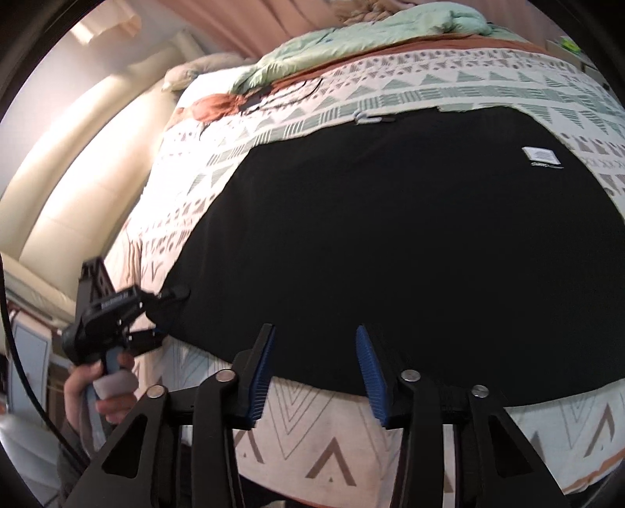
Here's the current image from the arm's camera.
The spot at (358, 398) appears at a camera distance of 161 mm.
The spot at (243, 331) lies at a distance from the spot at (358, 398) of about 116 mm.
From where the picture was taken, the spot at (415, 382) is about 70 mm away.
